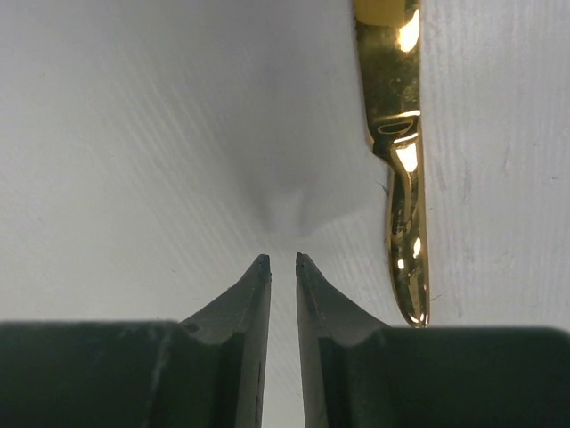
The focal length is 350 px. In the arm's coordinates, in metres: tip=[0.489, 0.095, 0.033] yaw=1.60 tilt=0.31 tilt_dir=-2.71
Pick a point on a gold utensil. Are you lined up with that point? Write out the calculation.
Gold utensil: pixel (386, 22)
Spot straight below the gripper: (287, 237)
Gap right in the image ~ 0.032 m
Gap up in the image ~ 0.089 m
Image right, in the arm's axes = (cos(yaw), sin(yaw)) = (cos(1.60), sin(1.60)) = (-0.029, 1.000)
Image up, in the arm's axes = (-sin(yaw), cos(yaw)) = (-1.000, -0.029)
Move = gap right * image right + gap up * image up = 0.032 * (-0.029, 1.000) + 0.089 * (-1.000, -0.029) = (-0.090, 0.029) m
New position = tip + move = (0.489, 0.095) + (-0.090, 0.029) = (0.399, 0.124) m
Length of the move = sqrt((-0.090)**2 + 0.029**2) = 0.095 m
Lined up (within 0.02 m)? 0.095 >= 0.02, so no
